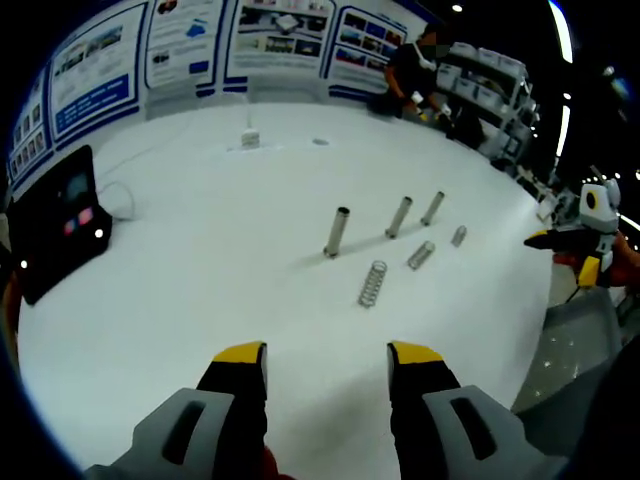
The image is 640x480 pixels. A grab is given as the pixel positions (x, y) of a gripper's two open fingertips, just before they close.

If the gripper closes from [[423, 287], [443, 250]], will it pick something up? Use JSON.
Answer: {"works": false, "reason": "misses"}

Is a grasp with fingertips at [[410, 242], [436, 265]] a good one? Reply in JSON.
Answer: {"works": true}

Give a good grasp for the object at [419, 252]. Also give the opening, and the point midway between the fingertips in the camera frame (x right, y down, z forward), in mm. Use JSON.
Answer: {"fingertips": [[403, 269], [435, 246]], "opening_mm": 80, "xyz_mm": [123, 15, 244]}

